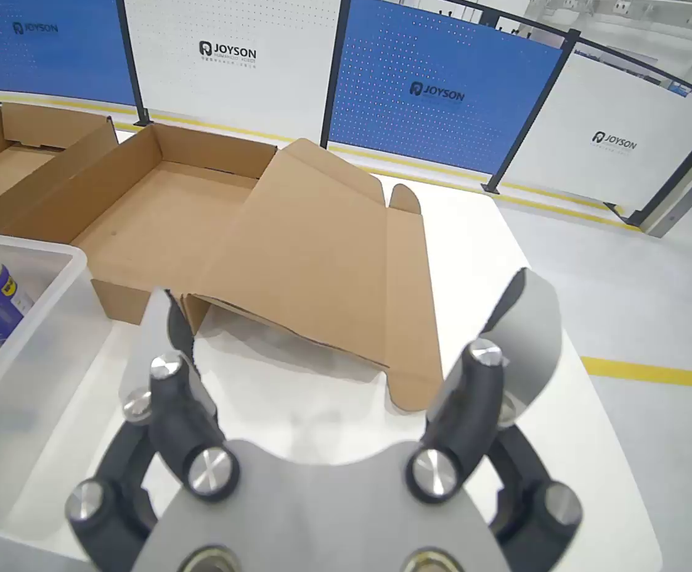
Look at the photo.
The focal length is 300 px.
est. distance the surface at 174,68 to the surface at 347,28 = 1.28 metres.
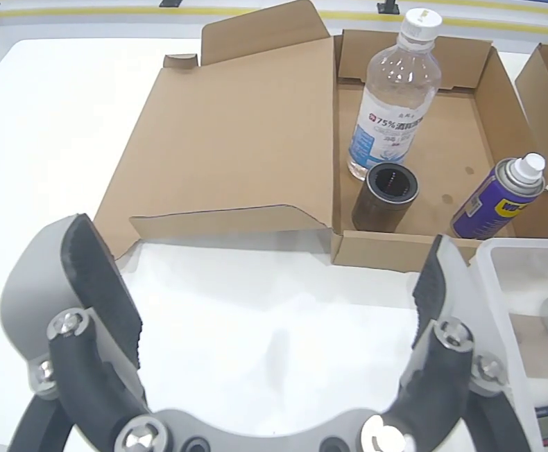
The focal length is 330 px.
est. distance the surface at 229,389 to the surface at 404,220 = 0.25 metres.
